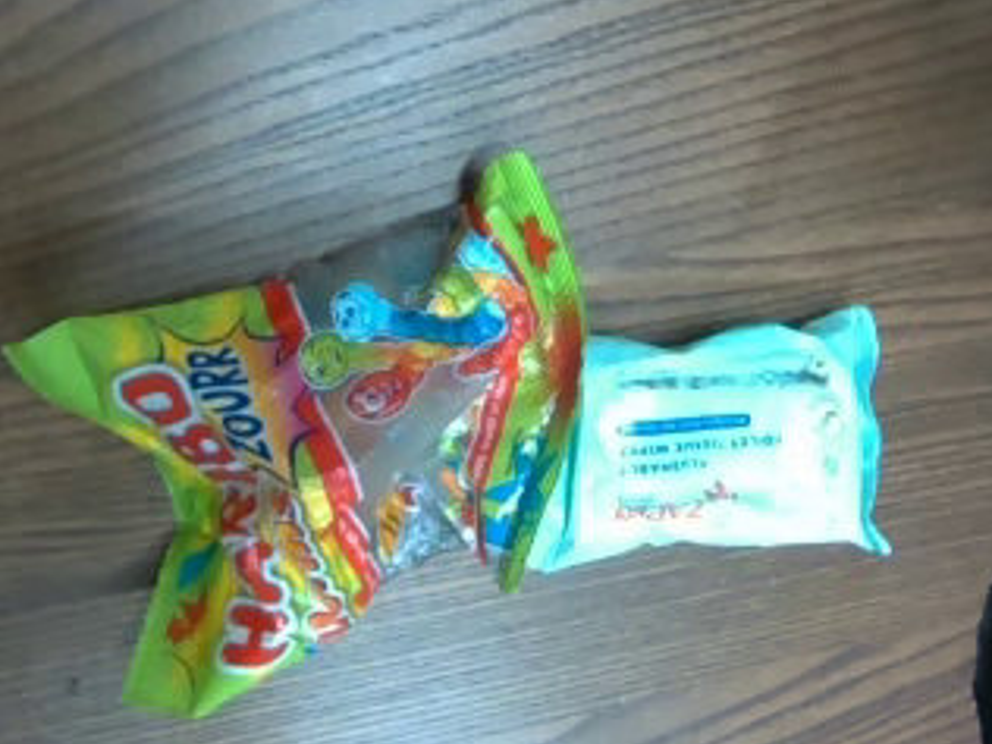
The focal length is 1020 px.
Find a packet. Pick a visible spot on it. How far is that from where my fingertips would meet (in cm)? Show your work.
Where the fingertips would meet: pixel (419, 618), depth ~ 9.5 cm
Packet: pixel (726, 444), depth ~ 33.3 cm
Ahead = object depth - fingertip depth = 33.3 - 9.5 = 23.8 cm
Right of the fingertips ~ 9.8 cm
Down from the fingertips ~ 2.7 cm
Distance = sqrt(ahead**2 + right**2 + down**2) = sqrt(23.8**2 + 9.8**2 + 2.7**2) = 25.9 cm
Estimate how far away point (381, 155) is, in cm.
33.1
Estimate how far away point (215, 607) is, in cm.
30.1
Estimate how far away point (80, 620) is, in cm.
33.1
